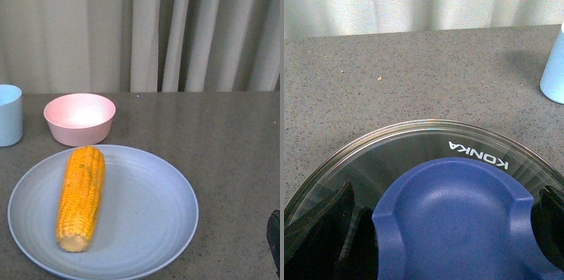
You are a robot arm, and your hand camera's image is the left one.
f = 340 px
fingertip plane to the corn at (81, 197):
22 centimeters
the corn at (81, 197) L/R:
left
